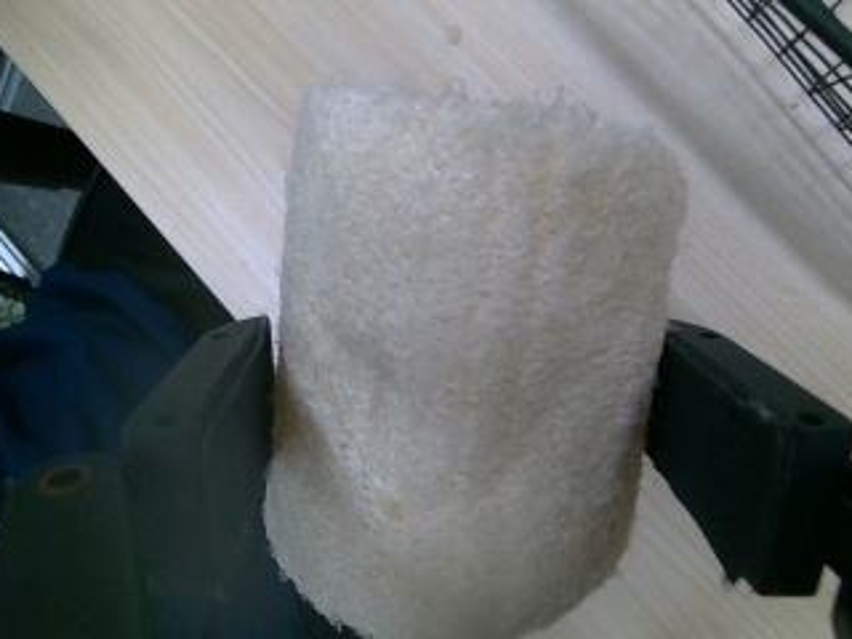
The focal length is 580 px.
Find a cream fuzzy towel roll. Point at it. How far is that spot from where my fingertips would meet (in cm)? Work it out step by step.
Where the fingertips would meet: at (449, 352), depth ≈ 11.2 cm
Cream fuzzy towel roll: at (485, 214), depth ≈ 6.7 cm
Forward = object depth - fingertip depth = 6.7 - 11.2 = -4.5 cm
Right of the fingertips ≈ 0.1 cm
Down from the fingertips ≈ -1.9 cm
Distance = √(forward² + right² + down²) = √((-4.5)² + 0.1² + (-1.9)²) = 4.9 cm
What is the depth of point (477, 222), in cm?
6.7
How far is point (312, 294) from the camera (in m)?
0.08
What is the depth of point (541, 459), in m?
0.08
